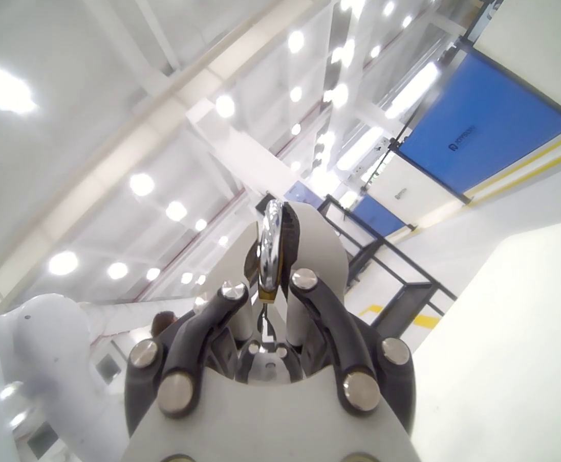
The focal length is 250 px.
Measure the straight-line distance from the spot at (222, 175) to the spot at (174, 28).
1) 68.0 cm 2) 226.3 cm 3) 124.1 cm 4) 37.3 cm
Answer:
2
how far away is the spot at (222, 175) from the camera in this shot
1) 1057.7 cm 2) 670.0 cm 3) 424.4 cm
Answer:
3
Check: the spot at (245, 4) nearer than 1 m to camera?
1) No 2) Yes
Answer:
1
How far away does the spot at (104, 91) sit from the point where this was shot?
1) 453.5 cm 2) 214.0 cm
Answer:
2
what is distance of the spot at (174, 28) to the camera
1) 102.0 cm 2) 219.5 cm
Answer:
2
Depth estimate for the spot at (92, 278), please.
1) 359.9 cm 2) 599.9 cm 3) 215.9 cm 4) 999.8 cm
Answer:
1
